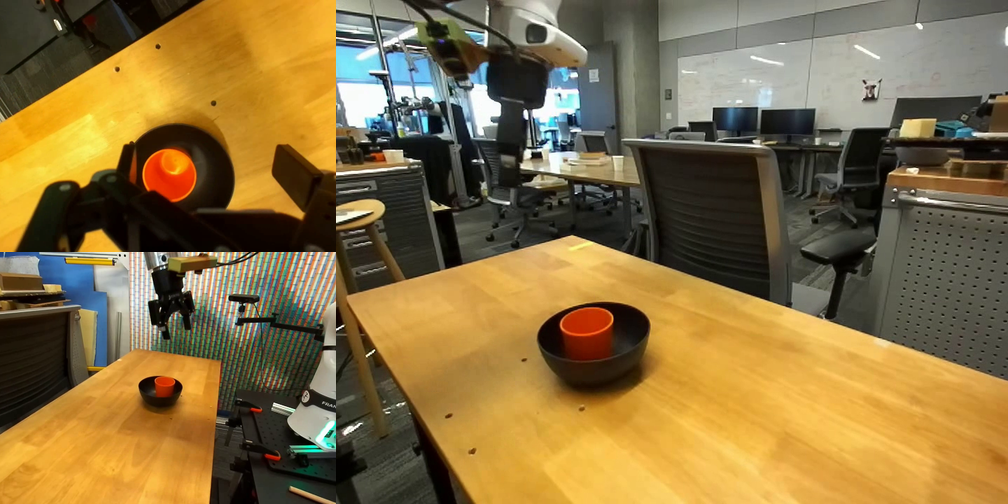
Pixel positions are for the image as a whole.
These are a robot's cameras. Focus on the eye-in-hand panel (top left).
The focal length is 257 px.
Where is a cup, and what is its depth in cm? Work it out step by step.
Pixel: (171, 175)
Endpoints: (146, 161), (195, 184)
Apparent size = √((195 - 146)² + (184 - 161)²) = 54 px
Physical size ≈ 9.1 cm
Distance from the camera = focal length · physical size / apparent size = 257 · 9.1 / 54 = 43.3 cm
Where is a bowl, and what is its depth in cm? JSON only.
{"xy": [215, 171], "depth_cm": 43.9}
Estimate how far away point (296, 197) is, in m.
0.135
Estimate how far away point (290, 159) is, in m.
0.141
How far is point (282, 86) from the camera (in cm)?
41.3
